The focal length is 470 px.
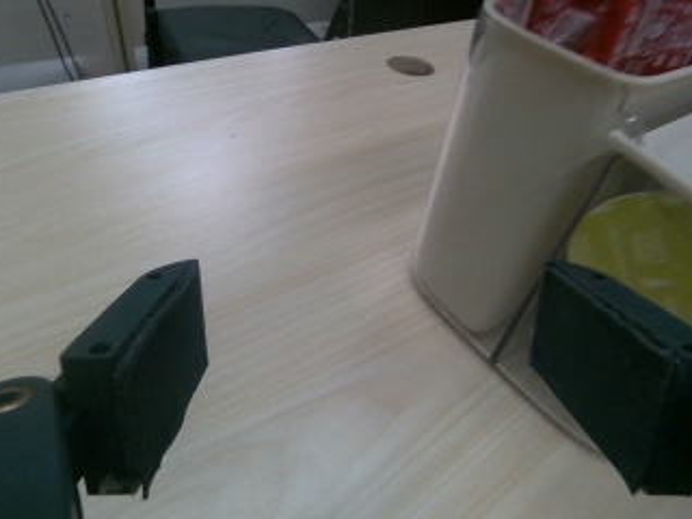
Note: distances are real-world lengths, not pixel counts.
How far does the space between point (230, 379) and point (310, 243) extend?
0.316 feet

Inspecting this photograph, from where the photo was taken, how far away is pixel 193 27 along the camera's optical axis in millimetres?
1039

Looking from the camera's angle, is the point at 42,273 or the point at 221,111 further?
the point at 221,111

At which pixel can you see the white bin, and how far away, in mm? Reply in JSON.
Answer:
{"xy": [513, 184], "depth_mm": 174}

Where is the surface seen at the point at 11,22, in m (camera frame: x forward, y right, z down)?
(1.087, -0.815, -0.579)

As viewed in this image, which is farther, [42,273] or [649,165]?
[42,273]

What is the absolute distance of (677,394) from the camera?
0.220 ft

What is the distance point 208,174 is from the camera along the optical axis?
300mm

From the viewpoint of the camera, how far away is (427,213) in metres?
0.23

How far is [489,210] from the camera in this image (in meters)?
0.19

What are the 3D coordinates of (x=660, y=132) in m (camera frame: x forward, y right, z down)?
(0.143, 0.093, -0.038)

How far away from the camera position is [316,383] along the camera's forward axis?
0.668 ft

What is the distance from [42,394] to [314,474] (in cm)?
13.5

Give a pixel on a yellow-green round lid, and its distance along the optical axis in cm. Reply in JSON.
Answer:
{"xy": [675, 264], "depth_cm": 14.3}

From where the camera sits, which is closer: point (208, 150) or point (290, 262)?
point (290, 262)

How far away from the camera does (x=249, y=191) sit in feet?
0.96

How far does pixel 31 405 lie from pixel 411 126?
0.36 m

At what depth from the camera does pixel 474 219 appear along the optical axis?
0.20 meters

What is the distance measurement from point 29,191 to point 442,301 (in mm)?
243
